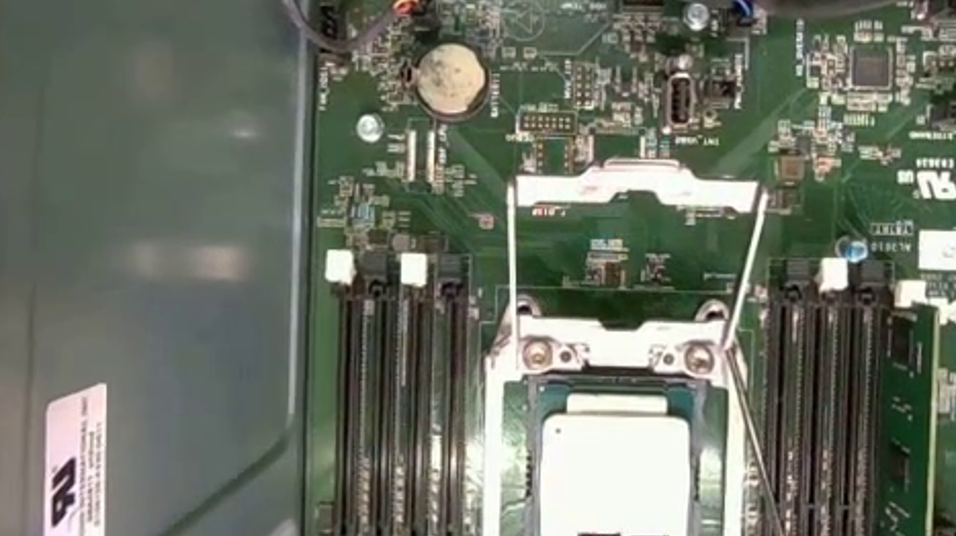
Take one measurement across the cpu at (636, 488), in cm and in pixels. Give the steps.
Actual size ≈ 4.3 cm
Endpoints: (539, 488), (690, 488)
Apparent size = 690 - 539 = 151 px
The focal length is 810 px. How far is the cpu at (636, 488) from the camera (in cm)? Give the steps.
Distance from the camera = focal length · actual size / apparent size = 810 · 4.3 / 151 = 23.1 cm
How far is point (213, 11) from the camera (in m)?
0.17
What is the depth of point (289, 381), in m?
0.23
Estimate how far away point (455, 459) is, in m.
0.24
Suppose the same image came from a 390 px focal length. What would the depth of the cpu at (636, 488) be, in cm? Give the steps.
Distance from the camera = focal length · actual size / apparent size = 390 · 4.3 / 151 = 11.1 cm
